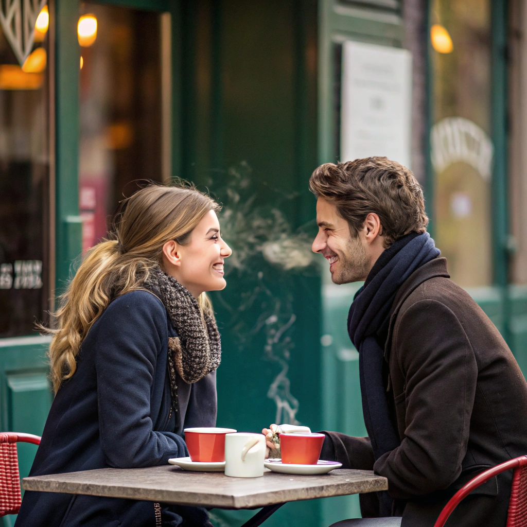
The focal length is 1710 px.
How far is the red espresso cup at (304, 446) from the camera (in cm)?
439.1
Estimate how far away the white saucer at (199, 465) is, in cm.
438.3
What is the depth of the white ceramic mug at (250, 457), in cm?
416.8
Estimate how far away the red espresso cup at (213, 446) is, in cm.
442.2
